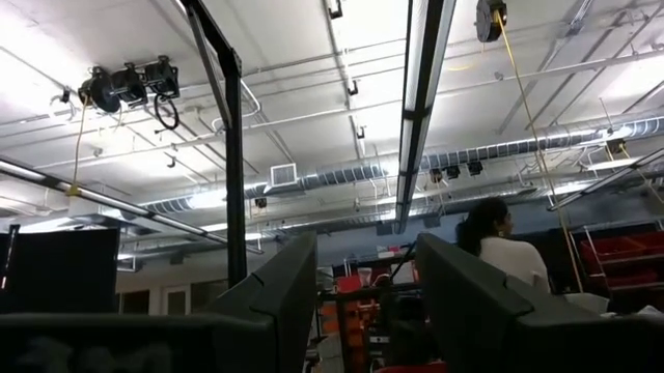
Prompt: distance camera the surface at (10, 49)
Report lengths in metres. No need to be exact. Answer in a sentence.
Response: The range from the camera to the surface at (10, 49) is 2.3 m.

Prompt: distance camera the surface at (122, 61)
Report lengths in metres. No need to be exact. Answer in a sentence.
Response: The range from the camera to the surface at (122, 61) is 2.5 m.

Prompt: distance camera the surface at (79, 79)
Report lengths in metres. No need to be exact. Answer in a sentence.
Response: The range from the camera to the surface at (79, 79) is 2.6 m.

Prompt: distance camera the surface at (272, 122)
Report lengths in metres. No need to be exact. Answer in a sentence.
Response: The range from the camera to the surface at (272, 122) is 3.3 m.

